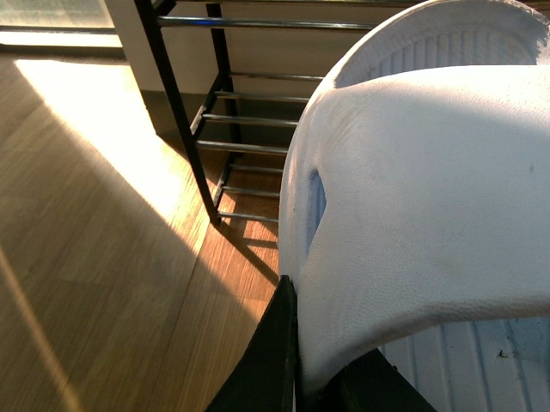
Question: what's the real distance the point at [333, 319] to the point at [75, 279]
Answer in m.
Answer: approx. 0.655 metres

Question: Can you see whether the point at [333, 319] or the point at [169, 321] is farther from the camera?
Answer: the point at [169, 321]

Question: Check which of the point at [75, 279] and the point at [157, 353] is farther from the camera.
Answer: the point at [75, 279]

Question: From the camera, how far is the point at [238, 326]? Answer in m.
Answer: approx. 0.537 metres

Question: If I'm looking through this camera, how far away is the point at [114, 214]? Answer in m.
Answer: approx. 0.682 metres

